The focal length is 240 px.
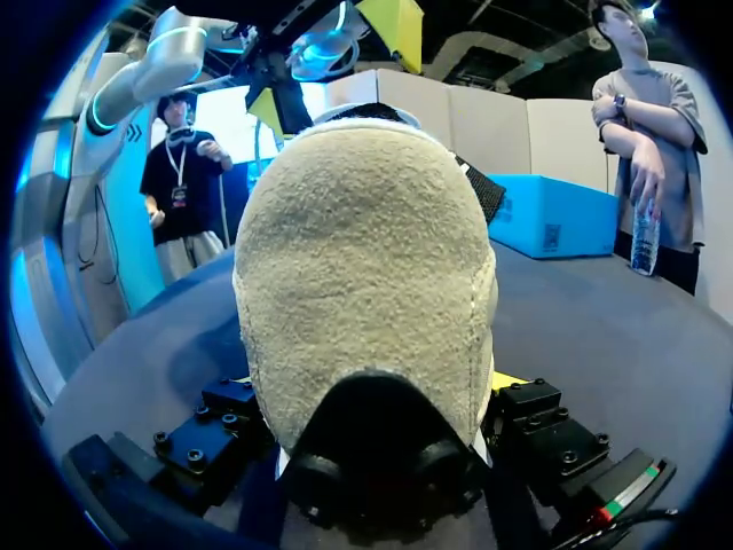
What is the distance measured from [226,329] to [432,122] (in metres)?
2.074

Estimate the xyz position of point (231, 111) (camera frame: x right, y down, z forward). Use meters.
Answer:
(-1.105, -1.249, 1.172)

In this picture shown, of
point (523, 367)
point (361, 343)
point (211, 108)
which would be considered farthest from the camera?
point (211, 108)

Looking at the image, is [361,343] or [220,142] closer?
[361,343]

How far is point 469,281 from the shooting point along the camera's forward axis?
5.8 centimetres

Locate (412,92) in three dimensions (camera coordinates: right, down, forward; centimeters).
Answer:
(24.6, -153.5, 149.5)

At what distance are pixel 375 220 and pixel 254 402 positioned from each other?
0.076 meters

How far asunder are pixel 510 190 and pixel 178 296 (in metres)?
0.595

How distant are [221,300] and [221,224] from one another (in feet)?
5.150

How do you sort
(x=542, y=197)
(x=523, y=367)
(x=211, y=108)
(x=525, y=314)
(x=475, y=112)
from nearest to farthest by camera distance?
(x=523, y=367)
(x=525, y=314)
(x=542, y=197)
(x=211, y=108)
(x=475, y=112)

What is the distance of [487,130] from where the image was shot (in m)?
1.713

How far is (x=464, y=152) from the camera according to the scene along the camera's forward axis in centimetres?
180.6

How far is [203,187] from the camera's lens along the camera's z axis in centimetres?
94.8

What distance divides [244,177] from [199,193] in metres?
0.894

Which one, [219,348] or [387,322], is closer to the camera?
[387,322]

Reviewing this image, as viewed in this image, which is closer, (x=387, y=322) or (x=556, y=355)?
(x=387, y=322)

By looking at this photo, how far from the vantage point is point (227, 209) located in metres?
1.584

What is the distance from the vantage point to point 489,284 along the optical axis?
0.060 metres

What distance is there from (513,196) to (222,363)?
48.5 centimetres

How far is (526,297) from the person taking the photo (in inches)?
8.97

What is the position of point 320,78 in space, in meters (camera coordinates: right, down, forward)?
(-0.516, -1.683, 1.413)

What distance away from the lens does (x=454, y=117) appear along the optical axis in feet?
5.529

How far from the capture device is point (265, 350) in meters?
0.056
